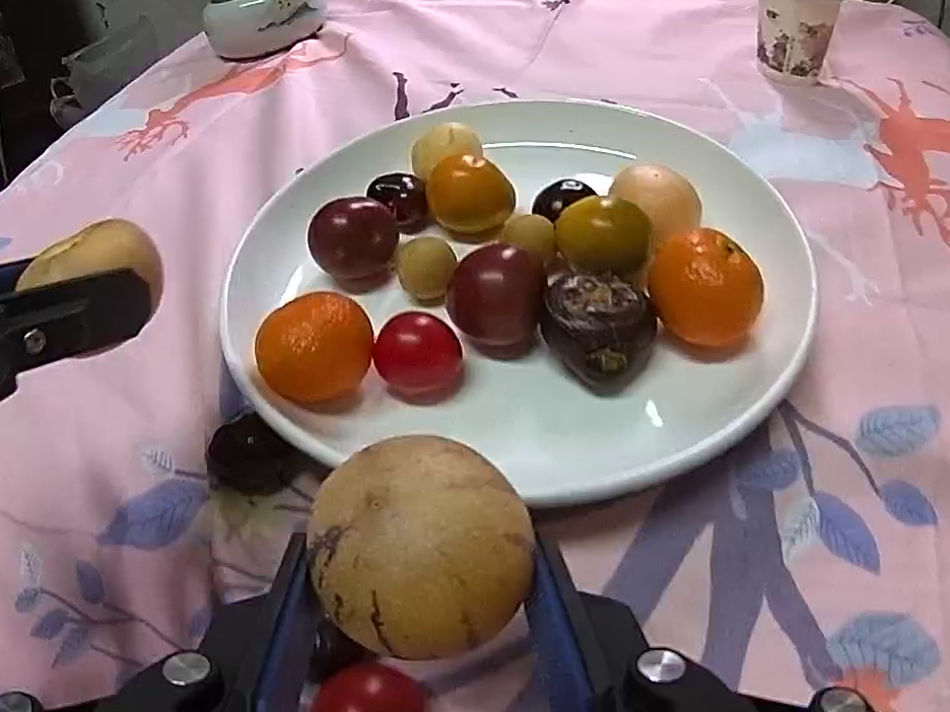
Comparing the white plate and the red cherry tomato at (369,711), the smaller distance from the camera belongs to the red cherry tomato.
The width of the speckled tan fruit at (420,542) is 4.0 centimeters.
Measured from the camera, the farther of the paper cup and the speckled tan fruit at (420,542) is the paper cup.
